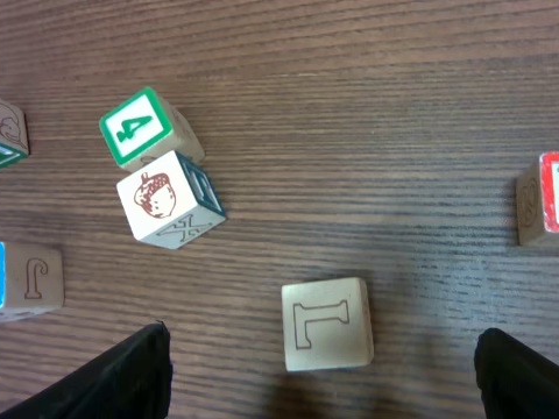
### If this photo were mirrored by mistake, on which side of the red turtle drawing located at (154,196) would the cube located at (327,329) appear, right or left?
left

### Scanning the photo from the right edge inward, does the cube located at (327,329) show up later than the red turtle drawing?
no

